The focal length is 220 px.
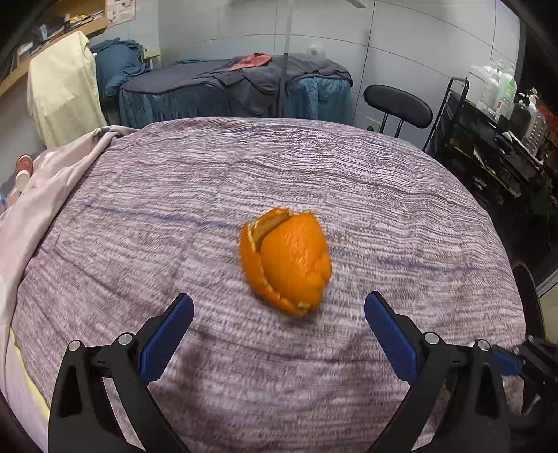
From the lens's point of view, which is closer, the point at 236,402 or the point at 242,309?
the point at 236,402

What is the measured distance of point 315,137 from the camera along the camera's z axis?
24.2 cm

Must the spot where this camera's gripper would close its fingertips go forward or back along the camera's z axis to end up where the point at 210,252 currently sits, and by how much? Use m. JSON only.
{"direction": "forward", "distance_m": 0.029}

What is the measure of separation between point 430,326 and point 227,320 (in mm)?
165

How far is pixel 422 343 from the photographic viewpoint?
0.200 feet

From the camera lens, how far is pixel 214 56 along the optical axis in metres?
1.222

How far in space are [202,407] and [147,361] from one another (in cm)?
6.7

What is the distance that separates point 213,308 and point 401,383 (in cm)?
16.2

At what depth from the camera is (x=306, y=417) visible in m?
0.108

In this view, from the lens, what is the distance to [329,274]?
0.126 m

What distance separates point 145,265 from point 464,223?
309 millimetres

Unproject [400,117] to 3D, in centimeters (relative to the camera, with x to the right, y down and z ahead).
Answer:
(49.6, -47.8, 68.5)

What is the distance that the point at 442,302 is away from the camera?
0.458 feet

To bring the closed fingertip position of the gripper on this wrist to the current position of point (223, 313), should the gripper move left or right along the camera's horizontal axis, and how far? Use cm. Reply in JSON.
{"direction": "left", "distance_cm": 3.8}

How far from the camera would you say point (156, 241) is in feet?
0.546

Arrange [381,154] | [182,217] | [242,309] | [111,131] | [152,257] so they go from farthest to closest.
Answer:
1. [111,131]
2. [381,154]
3. [182,217]
4. [152,257]
5. [242,309]

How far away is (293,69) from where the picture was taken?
542 millimetres

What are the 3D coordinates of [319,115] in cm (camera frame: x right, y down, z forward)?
(13.9, -41.9, 67.0)

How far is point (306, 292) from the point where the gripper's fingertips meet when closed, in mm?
19

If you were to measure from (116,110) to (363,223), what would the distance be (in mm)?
1947

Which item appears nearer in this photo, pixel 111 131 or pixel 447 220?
pixel 447 220

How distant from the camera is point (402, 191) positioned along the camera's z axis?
19.3 cm

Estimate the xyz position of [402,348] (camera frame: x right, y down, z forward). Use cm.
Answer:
(4.8, 4.5, 6.5)

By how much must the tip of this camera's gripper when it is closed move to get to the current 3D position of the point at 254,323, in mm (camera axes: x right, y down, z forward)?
(-17, 24, 2)

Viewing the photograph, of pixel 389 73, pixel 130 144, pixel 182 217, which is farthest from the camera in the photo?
pixel 389 73

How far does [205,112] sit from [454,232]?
2.562 feet
